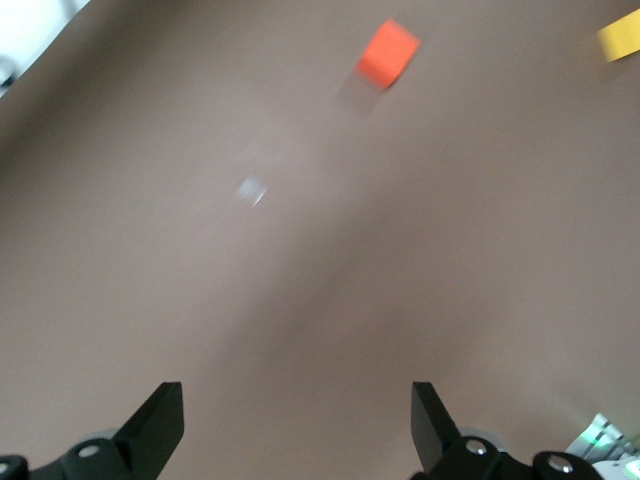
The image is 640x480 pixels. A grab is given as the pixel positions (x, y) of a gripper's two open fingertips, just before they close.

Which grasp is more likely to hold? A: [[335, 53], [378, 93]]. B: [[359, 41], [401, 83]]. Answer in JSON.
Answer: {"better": "B", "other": "slips"}

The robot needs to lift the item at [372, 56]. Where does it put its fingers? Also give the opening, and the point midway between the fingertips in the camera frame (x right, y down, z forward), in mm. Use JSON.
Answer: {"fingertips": [[360, 43], [405, 75]], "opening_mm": 71, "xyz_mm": [78, -240, 499]}

